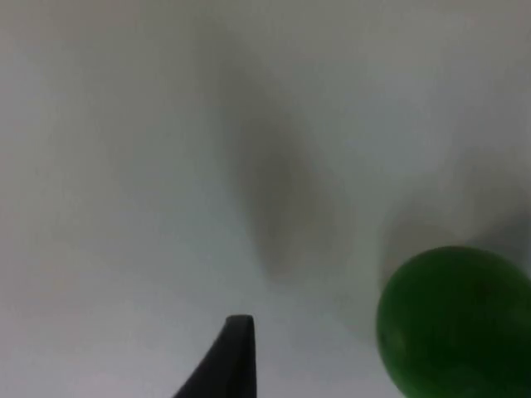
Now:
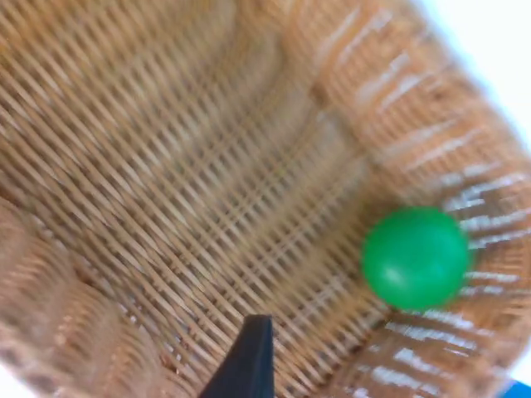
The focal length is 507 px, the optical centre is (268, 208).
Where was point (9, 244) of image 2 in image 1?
out of view
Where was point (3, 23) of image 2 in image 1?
out of view
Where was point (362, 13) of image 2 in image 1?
out of view
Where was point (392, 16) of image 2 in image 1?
out of view
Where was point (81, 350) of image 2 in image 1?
out of view
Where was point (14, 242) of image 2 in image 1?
out of view
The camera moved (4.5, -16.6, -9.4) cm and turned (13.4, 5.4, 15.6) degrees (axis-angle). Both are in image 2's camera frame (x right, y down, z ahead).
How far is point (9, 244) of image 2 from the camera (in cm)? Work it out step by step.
Match in image 1: out of view, so can't triangulate
Depth by eye ≈ 20.0 cm
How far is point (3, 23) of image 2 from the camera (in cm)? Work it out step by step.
Match in image 1: out of view, so can't triangulate
Depth by eye ≈ 21.8 cm
